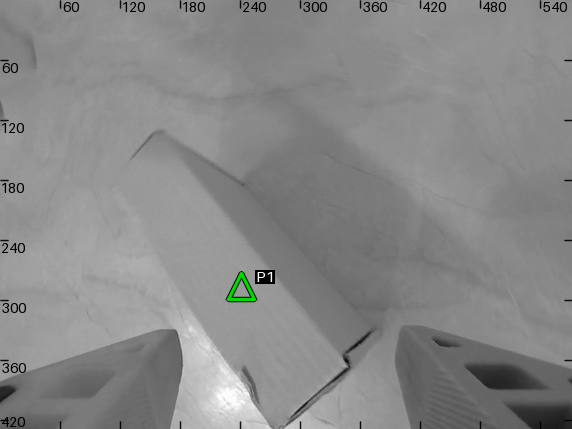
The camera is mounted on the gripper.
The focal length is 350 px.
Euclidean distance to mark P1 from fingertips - 6 centimeters
